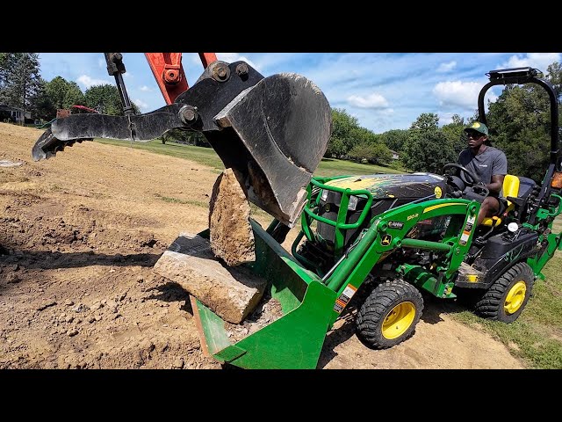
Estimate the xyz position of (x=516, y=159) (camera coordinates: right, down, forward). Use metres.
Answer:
(19.01, -4.14, 32.19)

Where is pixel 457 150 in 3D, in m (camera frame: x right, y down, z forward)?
(18.41, -6.26, 41.53)

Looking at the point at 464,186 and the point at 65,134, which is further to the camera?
the point at 464,186

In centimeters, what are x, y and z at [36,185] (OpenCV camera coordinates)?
(-466, -49, 761)

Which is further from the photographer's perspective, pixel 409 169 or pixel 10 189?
pixel 409 169

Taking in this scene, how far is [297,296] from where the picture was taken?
3305 mm

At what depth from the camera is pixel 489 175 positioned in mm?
4781

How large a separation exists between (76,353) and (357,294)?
105 inches

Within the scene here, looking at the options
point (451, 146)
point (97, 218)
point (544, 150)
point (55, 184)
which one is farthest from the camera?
point (451, 146)

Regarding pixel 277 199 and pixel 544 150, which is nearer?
pixel 277 199

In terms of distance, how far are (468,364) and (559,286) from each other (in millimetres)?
3912

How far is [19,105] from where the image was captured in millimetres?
59719

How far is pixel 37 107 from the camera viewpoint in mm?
61750

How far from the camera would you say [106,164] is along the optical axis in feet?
43.7

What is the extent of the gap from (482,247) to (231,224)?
10.2ft

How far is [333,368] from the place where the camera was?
3.48m

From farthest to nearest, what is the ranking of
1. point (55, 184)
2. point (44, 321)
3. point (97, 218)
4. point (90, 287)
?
1. point (55, 184)
2. point (97, 218)
3. point (90, 287)
4. point (44, 321)

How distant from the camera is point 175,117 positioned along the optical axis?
2795mm

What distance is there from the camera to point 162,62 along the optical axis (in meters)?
3.63

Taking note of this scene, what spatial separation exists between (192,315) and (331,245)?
1.52 m

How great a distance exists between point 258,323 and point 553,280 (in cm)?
607

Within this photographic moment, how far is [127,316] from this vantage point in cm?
374

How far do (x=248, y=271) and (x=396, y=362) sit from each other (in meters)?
1.63
